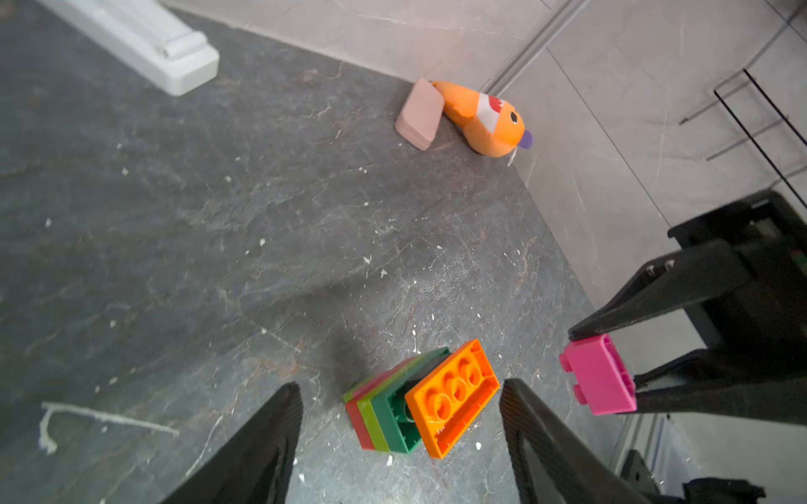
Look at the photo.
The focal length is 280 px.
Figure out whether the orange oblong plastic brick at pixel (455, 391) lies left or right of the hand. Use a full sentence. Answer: Measured against the claw, the orange oblong plastic brick at pixel (455, 391) lies right.
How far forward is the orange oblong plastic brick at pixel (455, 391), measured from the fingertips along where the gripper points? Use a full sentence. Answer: The approach depth from the fingertips to the orange oblong plastic brick at pixel (455, 391) is about 2.0 inches.
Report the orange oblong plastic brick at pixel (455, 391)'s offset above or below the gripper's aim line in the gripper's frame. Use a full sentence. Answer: The up/down offset of the orange oblong plastic brick at pixel (455, 391) from the tool axis, in the gripper's own frame, is 2.5 inches down.
